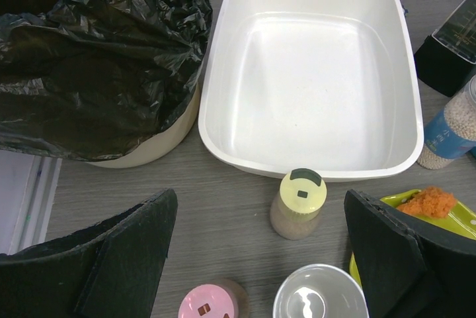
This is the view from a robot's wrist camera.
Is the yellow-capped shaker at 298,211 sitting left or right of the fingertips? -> Right
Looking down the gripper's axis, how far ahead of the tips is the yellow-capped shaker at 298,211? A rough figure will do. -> Roughly 6 centimeters
